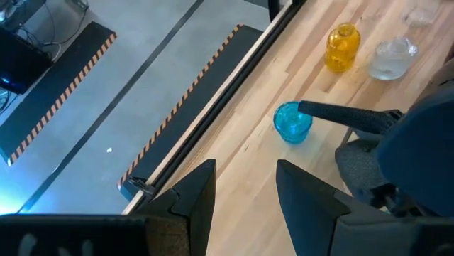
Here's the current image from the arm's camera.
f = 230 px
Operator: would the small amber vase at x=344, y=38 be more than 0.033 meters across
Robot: yep
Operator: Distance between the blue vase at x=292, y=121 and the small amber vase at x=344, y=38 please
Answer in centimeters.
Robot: 19.5 centimeters
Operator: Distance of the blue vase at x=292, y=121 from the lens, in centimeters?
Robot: 40.8 centimeters
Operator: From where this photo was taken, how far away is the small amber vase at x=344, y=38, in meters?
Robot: 0.437 meters
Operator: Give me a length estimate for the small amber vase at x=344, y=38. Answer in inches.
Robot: 4.0 inches
